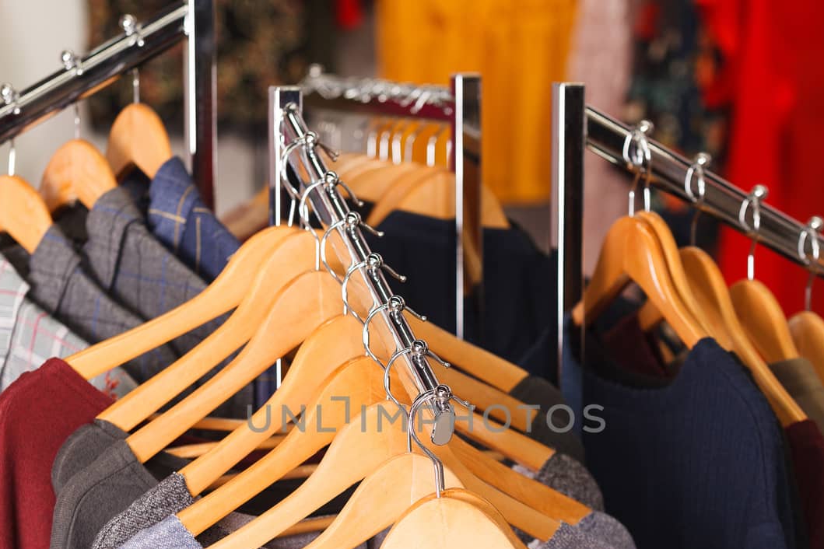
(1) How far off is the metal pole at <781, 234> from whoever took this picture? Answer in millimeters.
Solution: 1742 mm
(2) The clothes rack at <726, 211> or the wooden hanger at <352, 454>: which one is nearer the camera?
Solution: the wooden hanger
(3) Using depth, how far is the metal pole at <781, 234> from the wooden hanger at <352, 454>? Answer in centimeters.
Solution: 57.1 cm
